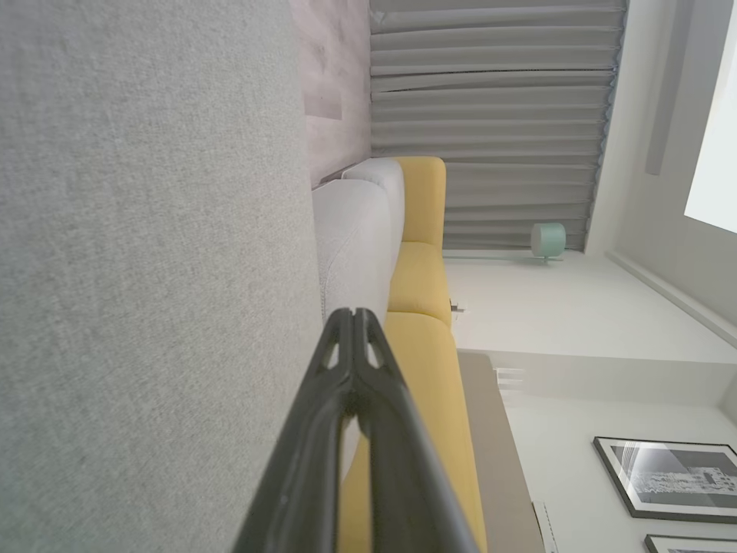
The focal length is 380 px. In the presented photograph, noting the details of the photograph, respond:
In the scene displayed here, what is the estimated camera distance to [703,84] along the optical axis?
8.739 ft

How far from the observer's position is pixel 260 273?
271mm

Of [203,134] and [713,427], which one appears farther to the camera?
[713,427]

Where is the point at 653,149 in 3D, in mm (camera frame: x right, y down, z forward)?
(2371, -1059, 3183)

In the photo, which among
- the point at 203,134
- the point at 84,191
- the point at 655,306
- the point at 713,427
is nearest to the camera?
the point at 84,191

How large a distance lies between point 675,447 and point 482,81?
9.880 feet

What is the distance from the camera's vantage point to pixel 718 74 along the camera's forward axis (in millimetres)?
2484

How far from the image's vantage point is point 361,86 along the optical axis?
9.588 feet

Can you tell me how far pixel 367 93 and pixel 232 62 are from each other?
3.32 meters

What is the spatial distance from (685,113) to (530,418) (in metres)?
2.65

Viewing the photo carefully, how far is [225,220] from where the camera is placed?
0.733 ft

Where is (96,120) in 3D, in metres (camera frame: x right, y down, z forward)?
(-0.102, -0.059, 0.135)

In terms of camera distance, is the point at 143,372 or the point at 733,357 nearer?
the point at 143,372

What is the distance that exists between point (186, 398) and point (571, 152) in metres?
3.98

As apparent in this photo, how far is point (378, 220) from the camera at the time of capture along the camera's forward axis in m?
1.22

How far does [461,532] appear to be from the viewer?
51mm

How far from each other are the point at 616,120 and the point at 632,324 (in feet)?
6.40

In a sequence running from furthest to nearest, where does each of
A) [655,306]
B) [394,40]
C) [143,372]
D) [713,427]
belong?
[394,40], [655,306], [713,427], [143,372]

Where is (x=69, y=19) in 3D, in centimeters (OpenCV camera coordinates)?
(-10.5, -9.0, 12.4)

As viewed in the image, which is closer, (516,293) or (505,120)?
(516,293)

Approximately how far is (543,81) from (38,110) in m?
3.91

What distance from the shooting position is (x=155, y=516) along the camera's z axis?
16.2cm

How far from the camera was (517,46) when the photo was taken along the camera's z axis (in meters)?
3.22
